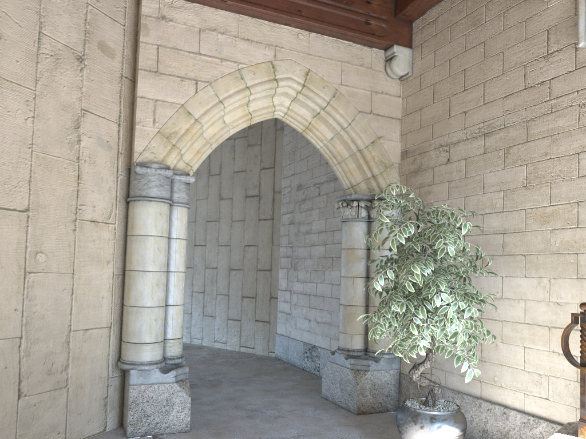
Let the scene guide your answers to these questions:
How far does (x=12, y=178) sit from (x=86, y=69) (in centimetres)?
88

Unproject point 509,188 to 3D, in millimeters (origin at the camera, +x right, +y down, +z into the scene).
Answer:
(1351, -338, 3162)

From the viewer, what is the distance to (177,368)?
11.4ft

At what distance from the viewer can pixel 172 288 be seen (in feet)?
11.5

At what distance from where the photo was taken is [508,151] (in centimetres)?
319

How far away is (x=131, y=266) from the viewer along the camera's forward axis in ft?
10.8

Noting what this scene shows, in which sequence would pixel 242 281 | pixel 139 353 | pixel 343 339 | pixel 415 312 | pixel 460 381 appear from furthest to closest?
pixel 242 281 > pixel 343 339 > pixel 460 381 > pixel 139 353 > pixel 415 312

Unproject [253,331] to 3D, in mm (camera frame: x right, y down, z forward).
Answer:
(-514, 1158, 6650)

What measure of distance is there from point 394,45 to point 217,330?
450 centimetres

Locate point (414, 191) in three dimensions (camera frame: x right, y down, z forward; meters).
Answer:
(0.97, -0.41, 4.03)

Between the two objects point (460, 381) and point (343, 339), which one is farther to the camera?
point (343, 339)

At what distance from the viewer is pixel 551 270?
2.86 metres

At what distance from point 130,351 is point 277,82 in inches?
85.5

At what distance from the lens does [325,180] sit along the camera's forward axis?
543cm

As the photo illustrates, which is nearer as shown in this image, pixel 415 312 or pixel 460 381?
pixel 415 312

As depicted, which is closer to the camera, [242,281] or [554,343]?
[554,343]

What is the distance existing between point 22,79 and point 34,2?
1.48 feet

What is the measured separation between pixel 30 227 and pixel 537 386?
9.80ft

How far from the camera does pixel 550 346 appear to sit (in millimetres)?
2838

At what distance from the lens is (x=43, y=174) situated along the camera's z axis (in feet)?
9.37

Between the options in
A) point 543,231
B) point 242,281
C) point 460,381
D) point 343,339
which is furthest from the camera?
point 242,281

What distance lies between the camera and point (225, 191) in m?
7.14

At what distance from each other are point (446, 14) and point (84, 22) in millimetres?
2547
